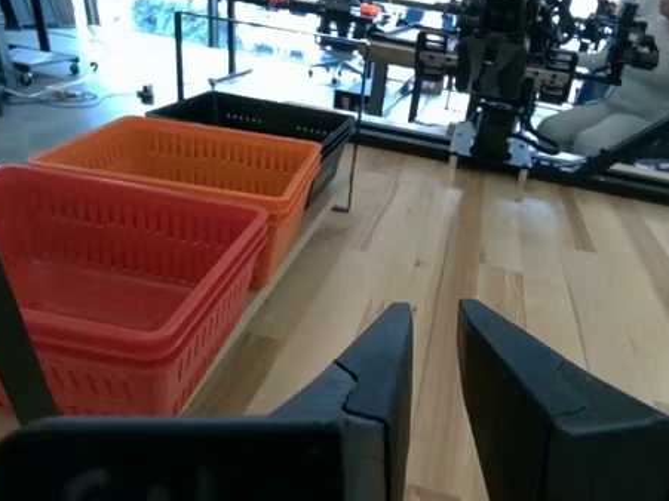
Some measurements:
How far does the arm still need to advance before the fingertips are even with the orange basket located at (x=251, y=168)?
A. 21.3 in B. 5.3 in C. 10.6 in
C.
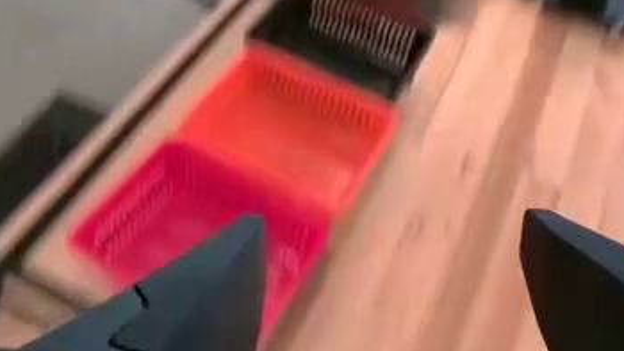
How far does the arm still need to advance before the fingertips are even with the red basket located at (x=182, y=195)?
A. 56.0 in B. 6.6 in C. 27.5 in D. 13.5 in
D.
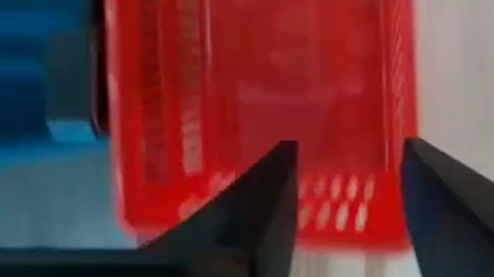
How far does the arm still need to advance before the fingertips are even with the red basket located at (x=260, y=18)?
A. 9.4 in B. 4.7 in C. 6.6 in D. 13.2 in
B.
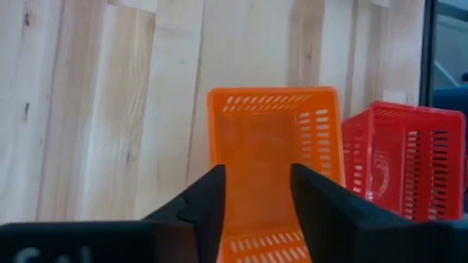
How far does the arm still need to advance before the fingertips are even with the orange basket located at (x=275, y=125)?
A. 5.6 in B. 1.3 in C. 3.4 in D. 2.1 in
A.
